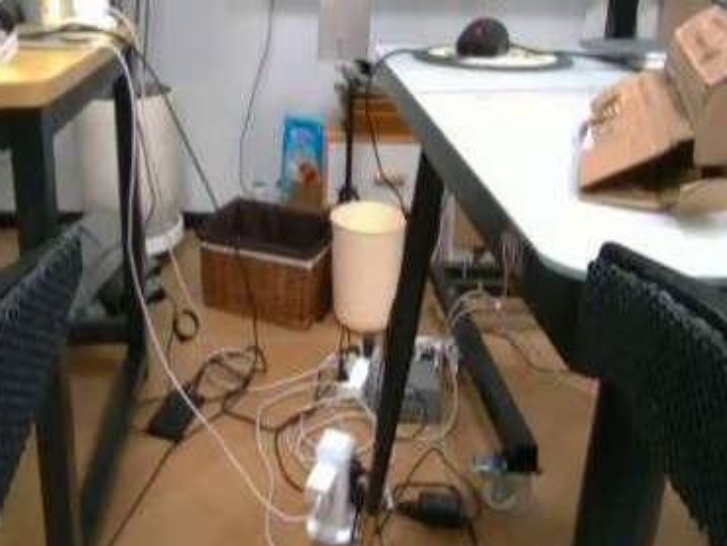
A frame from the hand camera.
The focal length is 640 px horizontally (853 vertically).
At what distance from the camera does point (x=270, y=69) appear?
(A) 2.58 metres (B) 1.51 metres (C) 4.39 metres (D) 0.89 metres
(A) 2.58 metres
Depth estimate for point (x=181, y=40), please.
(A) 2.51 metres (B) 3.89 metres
(A) 2.51 metres
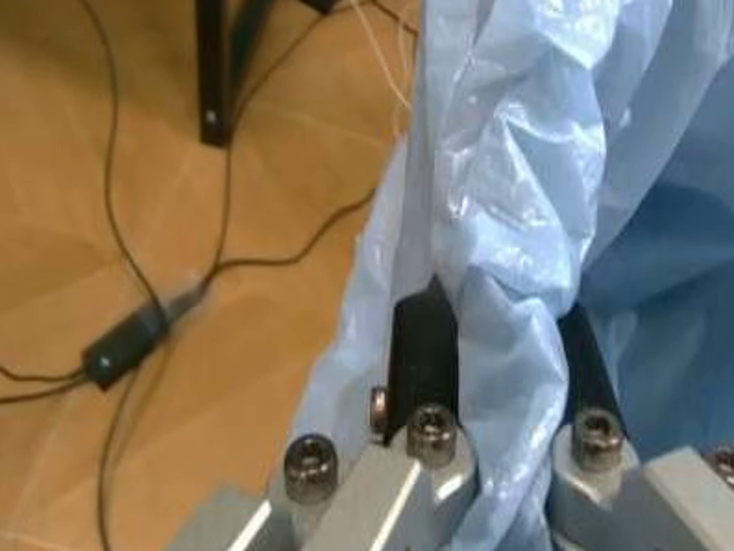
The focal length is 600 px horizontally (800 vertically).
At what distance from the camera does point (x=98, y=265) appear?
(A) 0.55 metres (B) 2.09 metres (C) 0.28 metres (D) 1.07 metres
(D) 1.07 metres
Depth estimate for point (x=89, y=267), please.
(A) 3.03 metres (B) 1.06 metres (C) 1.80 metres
(B) 1.06 metres
